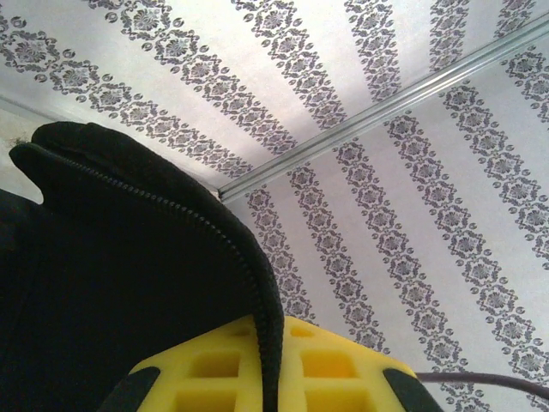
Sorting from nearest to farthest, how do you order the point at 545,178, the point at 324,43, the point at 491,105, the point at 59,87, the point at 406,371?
1. the point at 406,371
2. the point at 59,87
3. the point at 324,43
4. the point at 545,178
5. the point at 491,105

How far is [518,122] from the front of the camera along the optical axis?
2.276 feet

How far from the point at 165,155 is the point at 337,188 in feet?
1.34

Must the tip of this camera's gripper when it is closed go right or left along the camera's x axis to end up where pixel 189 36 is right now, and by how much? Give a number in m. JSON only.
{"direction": "left", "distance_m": 0.111}

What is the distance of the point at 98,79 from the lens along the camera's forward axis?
477 mm

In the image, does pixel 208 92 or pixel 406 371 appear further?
pixel 208 92

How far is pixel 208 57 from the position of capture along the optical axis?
1.673ft

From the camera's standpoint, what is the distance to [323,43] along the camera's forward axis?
1.848ft

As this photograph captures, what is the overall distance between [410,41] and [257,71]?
0.30 m

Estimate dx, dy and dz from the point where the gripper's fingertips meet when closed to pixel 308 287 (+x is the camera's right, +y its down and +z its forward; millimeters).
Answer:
(96, 156, 729)

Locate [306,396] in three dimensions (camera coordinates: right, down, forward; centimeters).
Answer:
(0.6, 3.2, 5.7)

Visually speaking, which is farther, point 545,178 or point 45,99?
point 545,178

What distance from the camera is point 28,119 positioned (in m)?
0.46

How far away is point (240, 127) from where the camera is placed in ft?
2.32

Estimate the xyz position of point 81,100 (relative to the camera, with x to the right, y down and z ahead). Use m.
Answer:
(-0.281, -0.162, 0.501)

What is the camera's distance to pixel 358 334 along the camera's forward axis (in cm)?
75.8

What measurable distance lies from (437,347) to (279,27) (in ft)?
2.22

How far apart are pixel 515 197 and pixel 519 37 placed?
13.43 inches

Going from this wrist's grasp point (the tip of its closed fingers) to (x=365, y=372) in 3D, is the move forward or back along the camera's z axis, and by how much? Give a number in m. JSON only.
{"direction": "back", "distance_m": 0.031}

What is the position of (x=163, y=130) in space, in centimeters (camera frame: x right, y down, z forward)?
(-19.7, -14.7, 62.9)

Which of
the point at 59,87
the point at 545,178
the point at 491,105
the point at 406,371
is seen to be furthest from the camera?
the point at 491,105

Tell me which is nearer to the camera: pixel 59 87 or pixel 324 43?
pixel 59 87

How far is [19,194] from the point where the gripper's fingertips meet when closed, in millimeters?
421

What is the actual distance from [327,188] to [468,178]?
0.31m

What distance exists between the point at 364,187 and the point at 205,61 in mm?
470

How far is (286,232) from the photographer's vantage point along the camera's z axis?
2.857 feet

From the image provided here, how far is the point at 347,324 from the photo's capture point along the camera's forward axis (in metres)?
0.77
